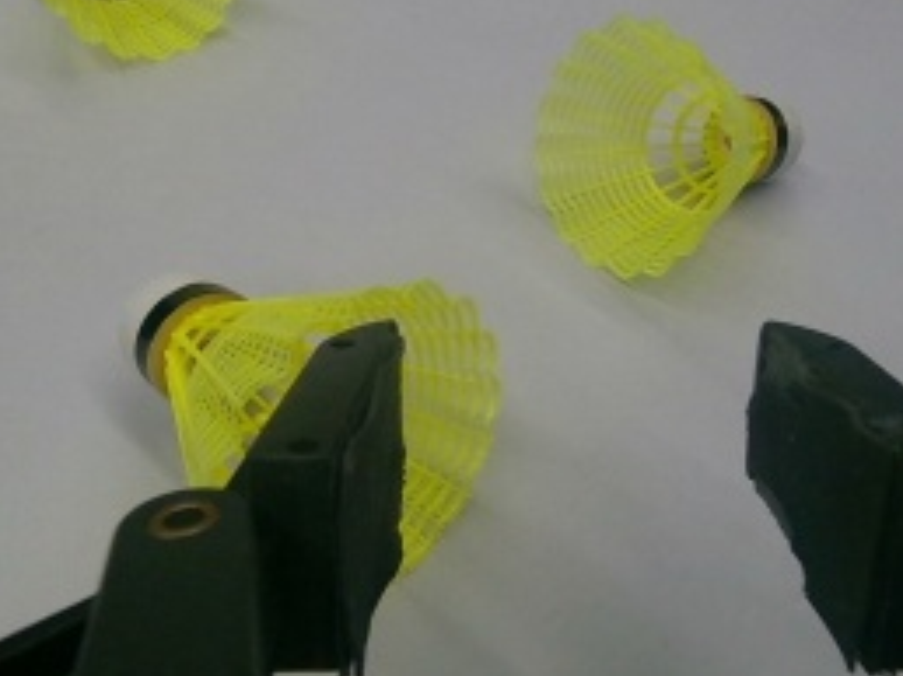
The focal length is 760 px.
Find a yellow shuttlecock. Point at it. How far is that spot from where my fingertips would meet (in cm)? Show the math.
Where the fingertips would meet: at (573, 373), depth ~ 11.2 cm
Yellow shuttlecock: at (656, 141), depth ~ 23.0 cm
Ahead = object depth - fingertip depth = 23.0 - 11.2 = 11.8 cm
Right of the fingertips ~ 3.4 cm
Down from the fingertips ~ -6.3 cm
Distance = sqrt(ahead**2 + right**2 + down**2) = sqrt(11.8**2 + 3.4**2 + (-6.3)**2) = 13.8 cm
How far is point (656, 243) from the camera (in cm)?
21.1
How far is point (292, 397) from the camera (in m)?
0.081
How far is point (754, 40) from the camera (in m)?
0.302
